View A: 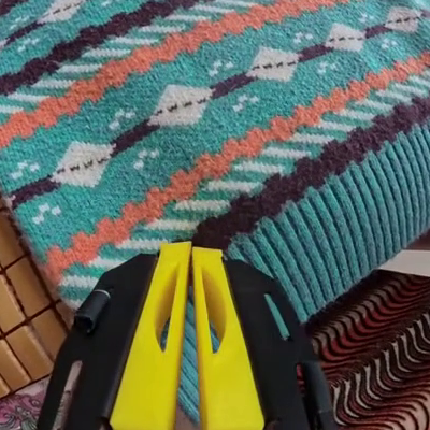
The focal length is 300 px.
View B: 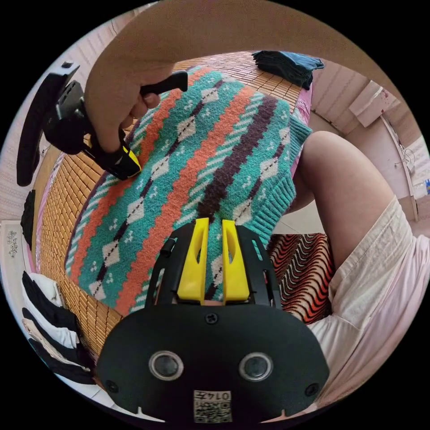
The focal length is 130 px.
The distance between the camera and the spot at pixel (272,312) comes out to 4.8 centimeters.
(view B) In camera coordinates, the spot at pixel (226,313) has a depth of 4.8 centimeters.
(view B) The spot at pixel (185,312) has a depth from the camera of 4.8 centimeters.
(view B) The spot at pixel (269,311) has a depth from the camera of 4.8 centimeters.
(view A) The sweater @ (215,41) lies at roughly 31.4 centimeters from the camera.
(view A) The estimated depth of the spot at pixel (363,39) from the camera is 33.6 centimeters.
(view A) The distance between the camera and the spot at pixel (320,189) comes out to 29.5 centimeters.
